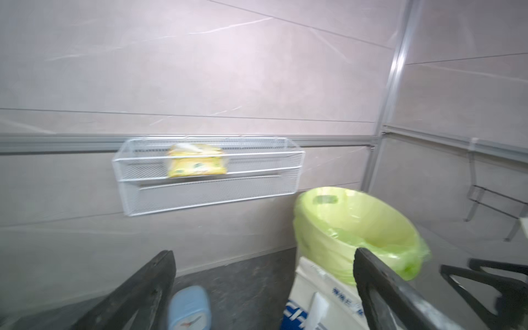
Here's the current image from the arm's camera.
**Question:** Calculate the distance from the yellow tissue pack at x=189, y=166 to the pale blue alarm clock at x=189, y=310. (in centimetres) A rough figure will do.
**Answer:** 31 cm

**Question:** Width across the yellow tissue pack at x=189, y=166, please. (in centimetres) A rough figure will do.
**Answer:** 7 cm

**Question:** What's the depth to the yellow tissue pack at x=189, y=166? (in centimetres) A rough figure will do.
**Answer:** 41 cm

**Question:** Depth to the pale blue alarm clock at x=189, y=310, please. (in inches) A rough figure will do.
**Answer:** 17 in

